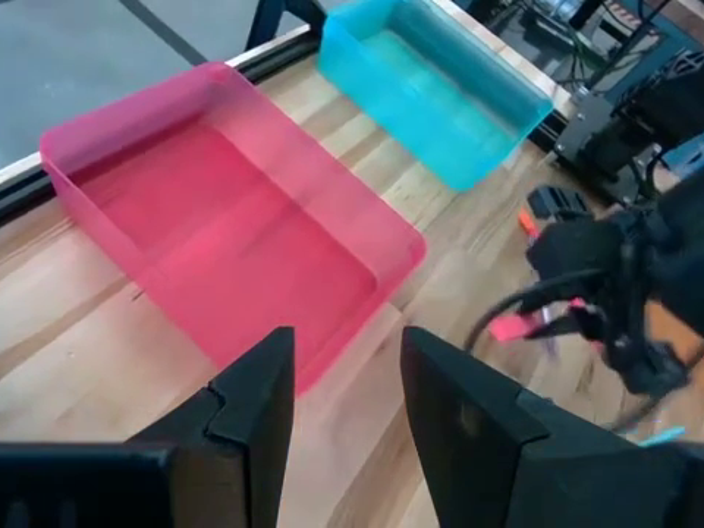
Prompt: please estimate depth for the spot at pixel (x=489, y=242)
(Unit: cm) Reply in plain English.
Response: Maybe 53.3cm.

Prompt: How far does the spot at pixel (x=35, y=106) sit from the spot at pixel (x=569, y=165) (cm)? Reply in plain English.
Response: I'd say 151.2cm.

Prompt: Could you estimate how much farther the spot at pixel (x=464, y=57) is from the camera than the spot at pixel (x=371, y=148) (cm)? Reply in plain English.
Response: Looks like 12.5cm.

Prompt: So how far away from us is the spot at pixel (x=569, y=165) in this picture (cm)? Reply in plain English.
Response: 65.1cm, roughly.

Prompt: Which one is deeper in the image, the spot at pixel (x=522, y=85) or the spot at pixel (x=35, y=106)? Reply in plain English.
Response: It would be the spot at pixel (x=35, y=106).

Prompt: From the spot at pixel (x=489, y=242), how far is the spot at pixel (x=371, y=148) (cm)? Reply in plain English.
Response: I get 16.5cm.

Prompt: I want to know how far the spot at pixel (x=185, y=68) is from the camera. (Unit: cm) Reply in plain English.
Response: Its depth is about 173.0cm.

